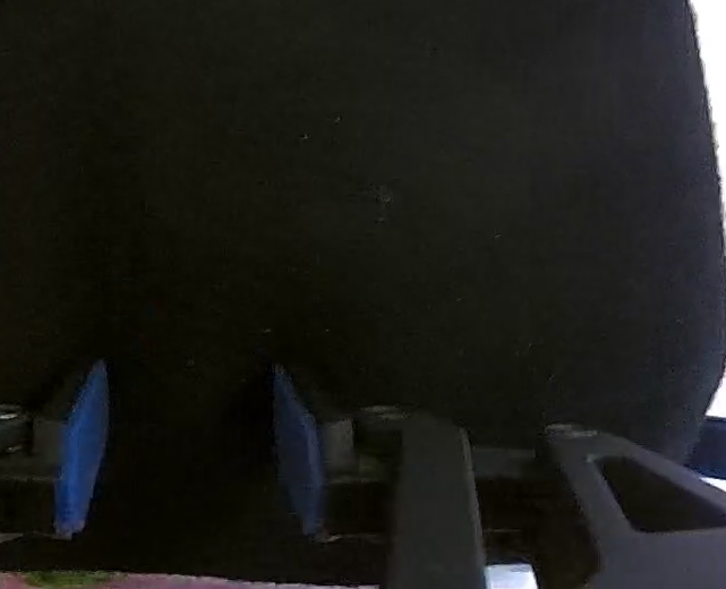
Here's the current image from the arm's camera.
Which sits closer to the camera, the spot at (188,458) or the spot at (497,109), in this frame? spot at (188,458)
Distance, the spot at (497,109) to the spot at (176,54), in centimeters? Just the number. 7.5
is the spot at (207,548) closer than 30 cm to the camera yes
